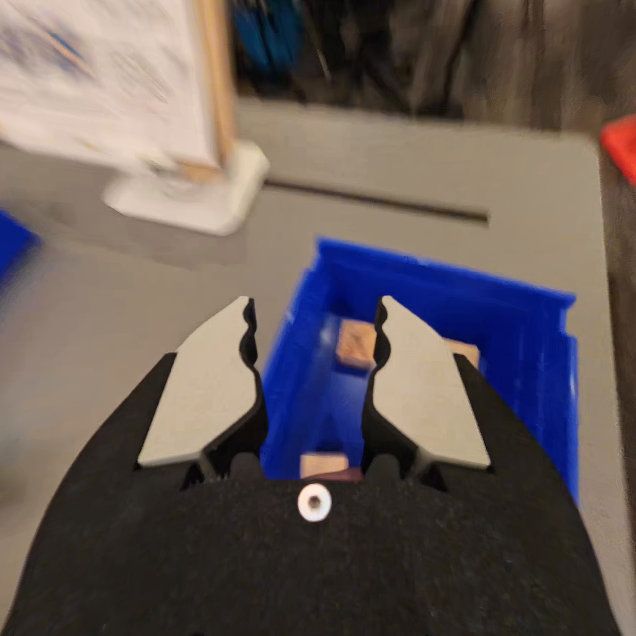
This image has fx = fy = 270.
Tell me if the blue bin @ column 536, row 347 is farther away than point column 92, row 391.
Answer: No.
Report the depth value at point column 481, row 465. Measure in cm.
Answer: 5.9 cm.
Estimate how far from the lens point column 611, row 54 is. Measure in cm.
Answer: 146.5 cm.
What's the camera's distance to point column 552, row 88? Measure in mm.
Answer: 1417 mm.
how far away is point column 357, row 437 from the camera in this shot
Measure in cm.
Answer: 27.6 cm.
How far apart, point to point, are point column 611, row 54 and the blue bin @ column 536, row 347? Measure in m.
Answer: 2.395 m.
